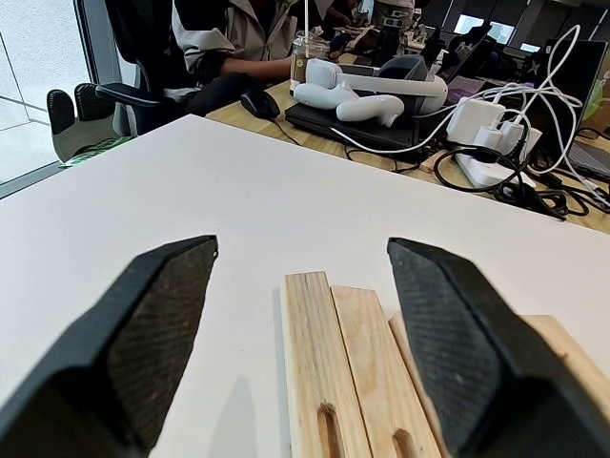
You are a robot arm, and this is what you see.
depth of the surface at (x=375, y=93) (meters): 0.563
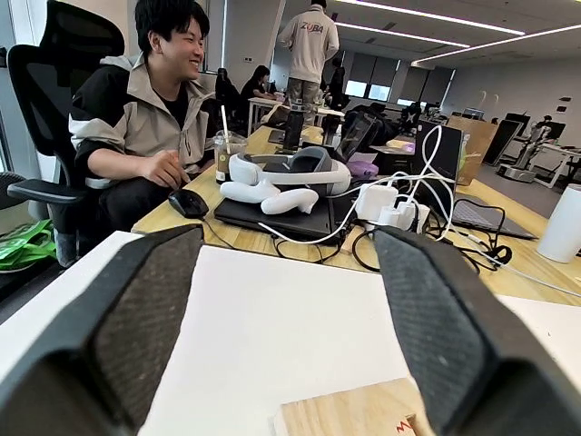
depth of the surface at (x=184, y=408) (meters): 0.239
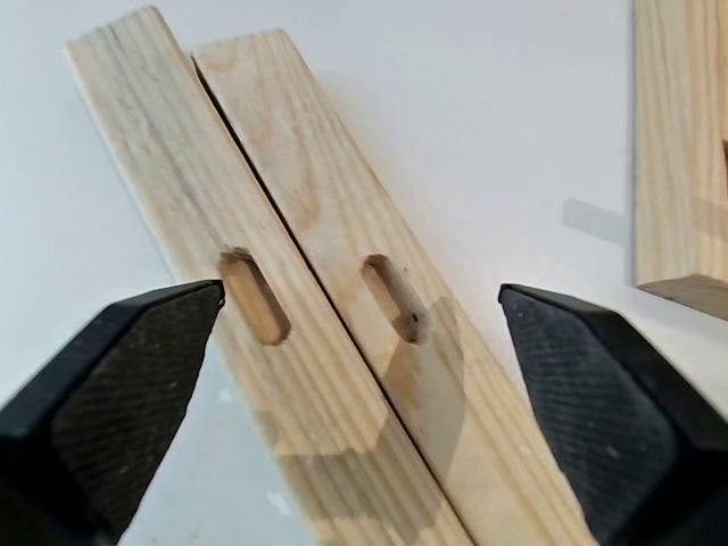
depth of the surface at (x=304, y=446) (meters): 0.097
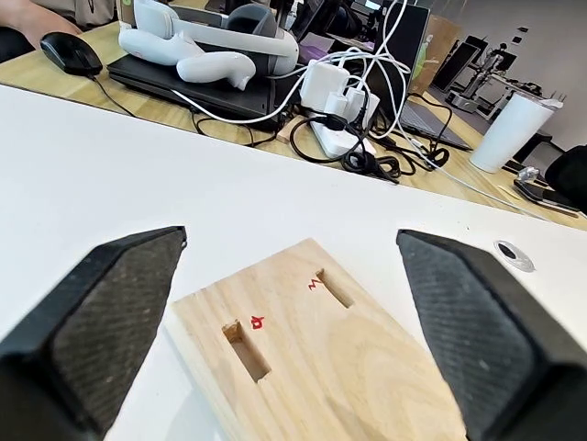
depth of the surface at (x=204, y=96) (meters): 0.430
